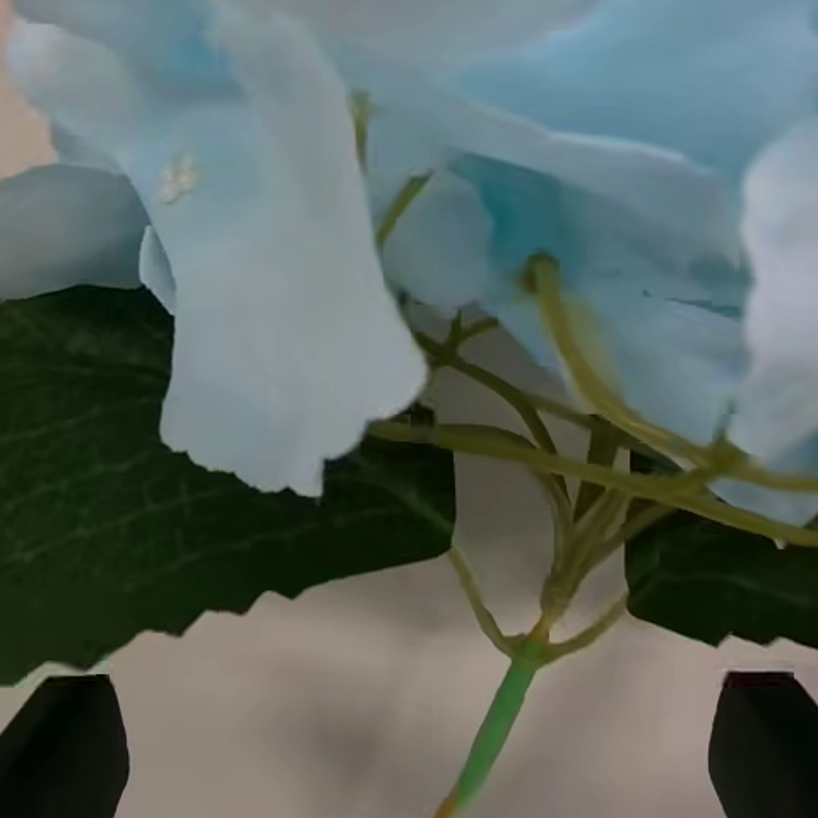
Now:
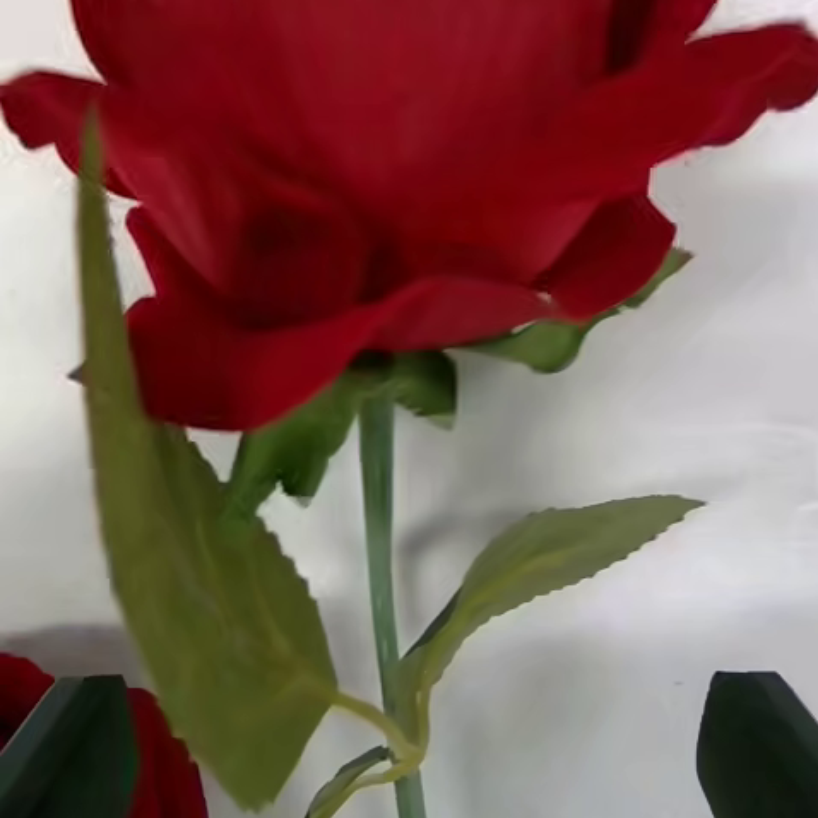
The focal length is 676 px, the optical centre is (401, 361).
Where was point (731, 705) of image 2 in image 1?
on the gripper
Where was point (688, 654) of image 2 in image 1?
out of view
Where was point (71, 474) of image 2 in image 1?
out of view
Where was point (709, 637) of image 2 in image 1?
out of view
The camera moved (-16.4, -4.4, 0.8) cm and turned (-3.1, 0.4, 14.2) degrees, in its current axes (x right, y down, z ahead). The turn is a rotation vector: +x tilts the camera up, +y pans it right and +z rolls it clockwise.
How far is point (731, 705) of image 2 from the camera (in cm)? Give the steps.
Same point in image 1: it moves with the camera, so can't triangulate
Depth ≈ 8.9 cm
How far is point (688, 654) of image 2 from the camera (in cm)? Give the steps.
Same point in image 1: out of view, so can't triangulate
Depth ≈ 13.2 cm
